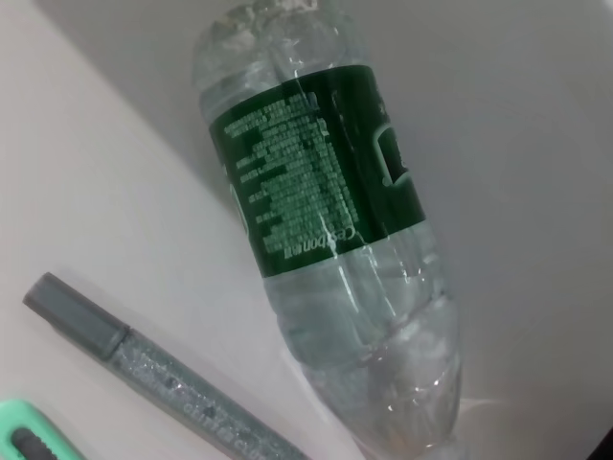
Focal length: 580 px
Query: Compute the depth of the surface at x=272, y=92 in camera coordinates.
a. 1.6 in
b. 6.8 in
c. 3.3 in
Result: b. 6.8 in
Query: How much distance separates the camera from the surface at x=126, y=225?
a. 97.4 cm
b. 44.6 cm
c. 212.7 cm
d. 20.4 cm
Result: d. 20.4 cm
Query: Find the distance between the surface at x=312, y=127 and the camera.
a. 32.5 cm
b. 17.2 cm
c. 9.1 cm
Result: b. 17.2 cm
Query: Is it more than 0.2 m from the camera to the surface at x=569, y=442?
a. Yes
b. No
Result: a. Yes
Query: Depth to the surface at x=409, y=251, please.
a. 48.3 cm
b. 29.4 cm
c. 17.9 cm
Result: c. 17.9 cm
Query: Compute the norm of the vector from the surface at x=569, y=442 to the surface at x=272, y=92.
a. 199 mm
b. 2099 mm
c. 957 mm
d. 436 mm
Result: a. 199 mm
